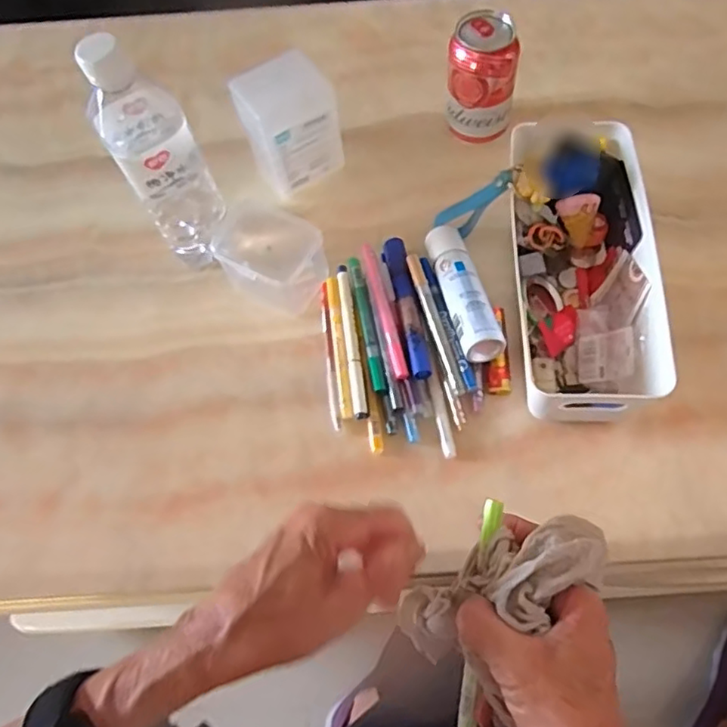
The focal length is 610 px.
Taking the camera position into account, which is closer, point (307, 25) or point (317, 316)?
point (317, 316)

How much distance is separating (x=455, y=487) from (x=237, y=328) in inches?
9.39

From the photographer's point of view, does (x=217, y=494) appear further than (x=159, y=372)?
No

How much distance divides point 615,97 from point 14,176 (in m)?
0.641

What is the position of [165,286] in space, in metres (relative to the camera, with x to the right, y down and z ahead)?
(-0.184, -0.071, 0.579)

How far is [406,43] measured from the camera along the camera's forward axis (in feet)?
2.274

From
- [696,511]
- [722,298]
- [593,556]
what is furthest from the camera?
[722,298]

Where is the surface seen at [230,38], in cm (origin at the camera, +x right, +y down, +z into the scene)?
(-16.0, -39.5, 75.2)

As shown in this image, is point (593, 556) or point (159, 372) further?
point (159, 372)

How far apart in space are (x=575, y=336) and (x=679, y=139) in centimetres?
27.3

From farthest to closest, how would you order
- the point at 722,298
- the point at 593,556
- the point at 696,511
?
the point at 722,298 → the point at 696,511 → the point at 593,556

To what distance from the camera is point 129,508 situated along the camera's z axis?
49.0 cm

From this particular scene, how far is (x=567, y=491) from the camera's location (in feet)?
1.499

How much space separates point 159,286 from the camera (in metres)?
0.580

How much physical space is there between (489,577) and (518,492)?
0.156m

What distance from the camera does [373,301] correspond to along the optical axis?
0.521 m

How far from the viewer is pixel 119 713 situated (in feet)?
0.910

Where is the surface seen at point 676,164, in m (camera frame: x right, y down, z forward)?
(0.316, -0.200, 0.590)

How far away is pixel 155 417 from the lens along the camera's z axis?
511 millimetres

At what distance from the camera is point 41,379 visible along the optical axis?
53.3cm

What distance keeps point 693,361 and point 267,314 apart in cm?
37.0

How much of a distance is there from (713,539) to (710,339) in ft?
0.534

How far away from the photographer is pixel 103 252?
0.604 m
